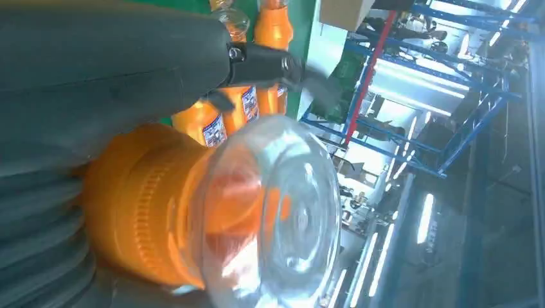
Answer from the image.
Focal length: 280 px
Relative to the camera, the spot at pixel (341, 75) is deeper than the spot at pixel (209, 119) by 2339 millimeters.
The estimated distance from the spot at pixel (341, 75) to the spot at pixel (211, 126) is 2556 millimeters.
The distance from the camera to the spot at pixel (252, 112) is 507 millimeters.
